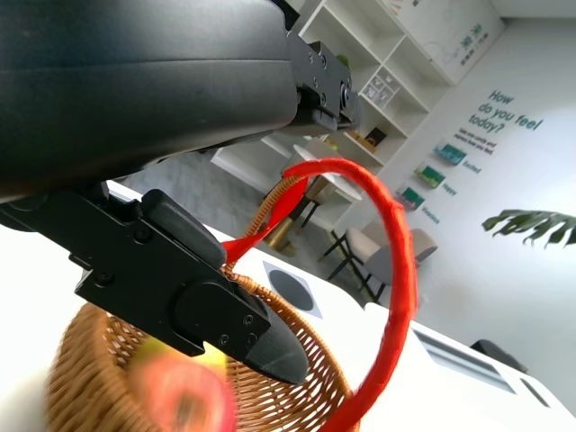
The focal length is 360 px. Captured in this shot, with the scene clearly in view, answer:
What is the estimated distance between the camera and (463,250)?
2853 millimetres

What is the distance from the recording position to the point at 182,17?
0.060m

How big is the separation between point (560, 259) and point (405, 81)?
2.307m

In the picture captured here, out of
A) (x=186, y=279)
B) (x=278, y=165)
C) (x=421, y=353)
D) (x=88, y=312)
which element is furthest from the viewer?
(x=278, y=165)

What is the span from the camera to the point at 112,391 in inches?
5.97

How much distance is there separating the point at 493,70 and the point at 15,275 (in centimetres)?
400.5

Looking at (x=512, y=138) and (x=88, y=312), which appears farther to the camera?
(x=512, y=138)

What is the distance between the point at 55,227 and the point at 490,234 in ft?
10.155

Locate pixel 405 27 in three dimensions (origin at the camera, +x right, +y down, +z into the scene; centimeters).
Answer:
(104.9, -176.0, 330.1)

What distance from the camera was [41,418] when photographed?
0.207m

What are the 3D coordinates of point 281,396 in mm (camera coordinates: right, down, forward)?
(-9, 144, 282)

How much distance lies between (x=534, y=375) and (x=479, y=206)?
129.4 cm

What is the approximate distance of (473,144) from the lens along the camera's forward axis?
3193mm

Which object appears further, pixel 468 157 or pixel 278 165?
pixel 278 165

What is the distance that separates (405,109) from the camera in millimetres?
3942

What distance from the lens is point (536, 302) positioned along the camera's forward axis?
2295 millimetres

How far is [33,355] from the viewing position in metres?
0.233

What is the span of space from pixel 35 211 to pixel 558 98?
3.532 meters

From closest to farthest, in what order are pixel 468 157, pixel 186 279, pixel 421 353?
1. pixel 186 279
2. pixel 421 353
3. pixel 468 157

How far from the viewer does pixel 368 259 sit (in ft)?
9.018

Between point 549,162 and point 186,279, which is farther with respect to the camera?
point 549,162

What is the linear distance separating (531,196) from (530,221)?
4.060ft

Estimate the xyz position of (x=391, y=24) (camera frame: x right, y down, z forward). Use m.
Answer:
(0.935, -1.808, 3.344)
